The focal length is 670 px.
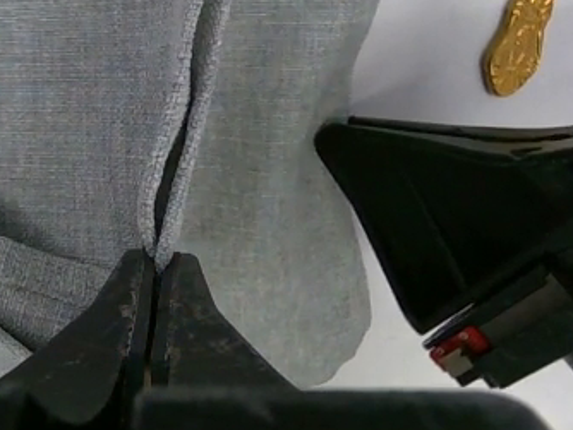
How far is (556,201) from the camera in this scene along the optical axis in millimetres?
196

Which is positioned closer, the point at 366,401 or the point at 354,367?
the point at 366,401

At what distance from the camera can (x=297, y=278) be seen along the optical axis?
0.898 feet

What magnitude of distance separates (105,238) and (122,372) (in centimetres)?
14.4

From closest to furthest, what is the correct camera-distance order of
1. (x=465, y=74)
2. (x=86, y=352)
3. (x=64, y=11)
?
1. (x=86, y=352)
2. (x=64, y=11)
3. (x=465, y=74)

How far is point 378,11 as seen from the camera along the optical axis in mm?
245

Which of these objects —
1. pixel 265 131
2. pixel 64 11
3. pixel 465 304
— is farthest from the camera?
pixel 265 131

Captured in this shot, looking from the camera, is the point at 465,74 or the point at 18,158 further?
the point at 465,74

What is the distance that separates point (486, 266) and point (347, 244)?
3.05 inches

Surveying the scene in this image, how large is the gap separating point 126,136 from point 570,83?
204mm

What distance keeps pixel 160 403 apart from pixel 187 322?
6.6cm

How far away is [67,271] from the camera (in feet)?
0.711

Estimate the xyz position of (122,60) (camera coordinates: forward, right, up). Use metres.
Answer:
(0.198, -0.050, 0.047)

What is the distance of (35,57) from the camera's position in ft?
0.616

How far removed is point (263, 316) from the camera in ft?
0.903

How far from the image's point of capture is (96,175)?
20.9 cm

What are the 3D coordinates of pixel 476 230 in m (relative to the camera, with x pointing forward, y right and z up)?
(0.212, 0.056, -0.004)

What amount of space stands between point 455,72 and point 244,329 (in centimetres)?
13.3

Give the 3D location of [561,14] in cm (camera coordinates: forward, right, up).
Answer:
(28.8, 11.1, 8.2)

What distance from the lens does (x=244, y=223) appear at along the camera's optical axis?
250 mm

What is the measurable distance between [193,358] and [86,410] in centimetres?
2.3

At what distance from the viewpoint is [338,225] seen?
27.5 cm
